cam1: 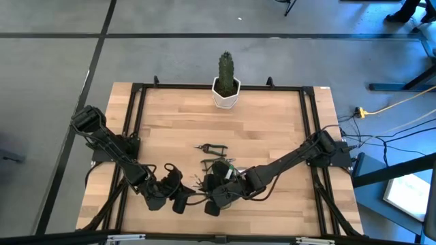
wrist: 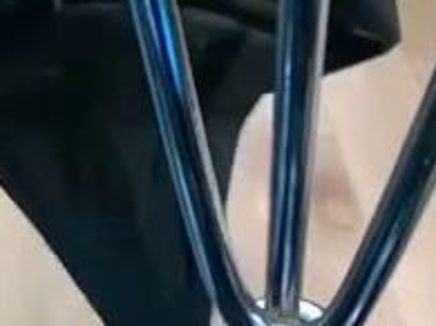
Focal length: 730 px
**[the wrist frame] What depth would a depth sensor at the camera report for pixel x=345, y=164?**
33.5 centimetres

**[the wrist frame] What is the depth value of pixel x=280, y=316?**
8.3 centimetres

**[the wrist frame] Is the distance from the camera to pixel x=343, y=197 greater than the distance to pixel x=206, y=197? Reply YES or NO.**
YES

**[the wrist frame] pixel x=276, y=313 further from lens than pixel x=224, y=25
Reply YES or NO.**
NO

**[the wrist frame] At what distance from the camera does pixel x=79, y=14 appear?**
12.6 centimetres

